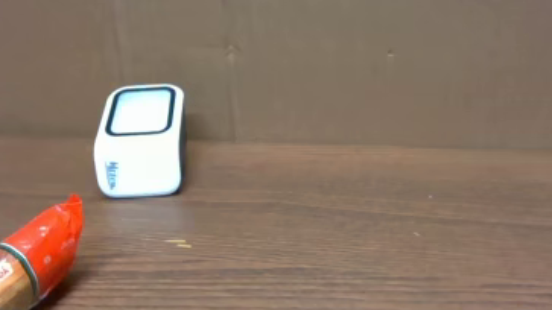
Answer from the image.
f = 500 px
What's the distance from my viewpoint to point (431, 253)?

428 millimeters

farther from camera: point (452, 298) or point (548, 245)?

Point (548, 245)

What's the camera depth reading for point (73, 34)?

646 millimeters

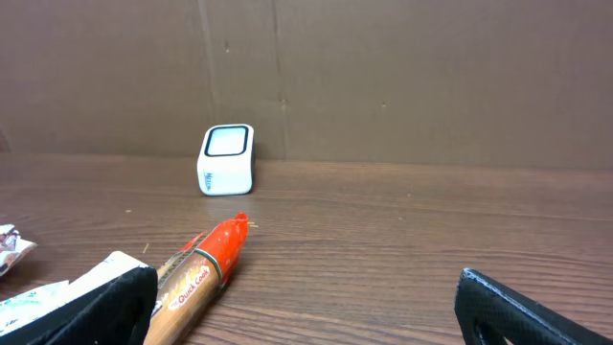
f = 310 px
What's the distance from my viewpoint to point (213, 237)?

333 millimeters

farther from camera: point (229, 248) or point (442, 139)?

Point (442, 139)

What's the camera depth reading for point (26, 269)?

384 millimeters

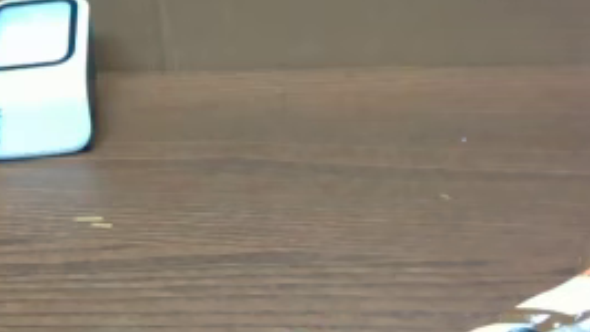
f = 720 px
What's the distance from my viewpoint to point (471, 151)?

515 millimeters

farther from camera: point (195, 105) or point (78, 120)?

Point (195, 105)

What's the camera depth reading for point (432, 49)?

630 millimeters

